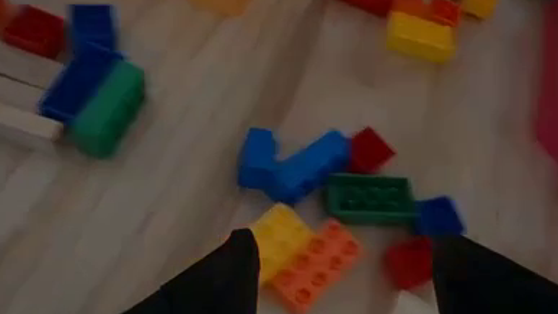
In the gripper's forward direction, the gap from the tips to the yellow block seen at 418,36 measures 36.5 cm.
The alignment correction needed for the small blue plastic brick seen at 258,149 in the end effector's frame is 4.6 cm to the left and 3.8 cm down.
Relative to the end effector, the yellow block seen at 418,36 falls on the right.
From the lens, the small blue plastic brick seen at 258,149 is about 32.5 cm away.
